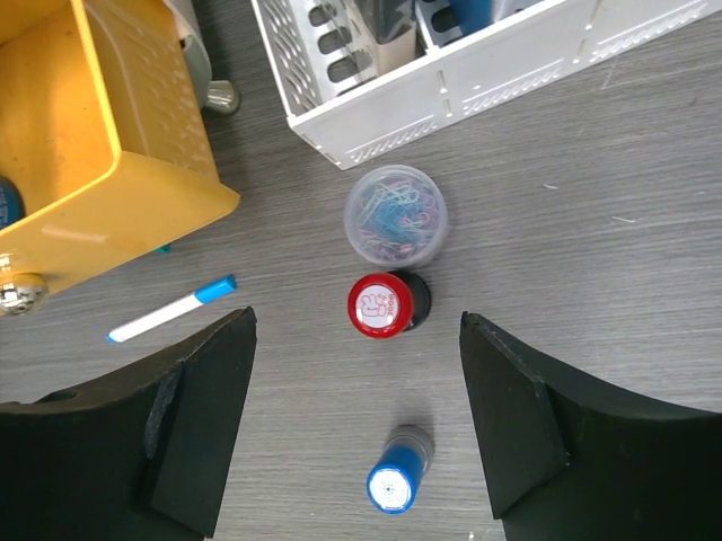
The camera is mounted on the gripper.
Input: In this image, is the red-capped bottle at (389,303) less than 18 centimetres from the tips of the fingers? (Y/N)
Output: Y
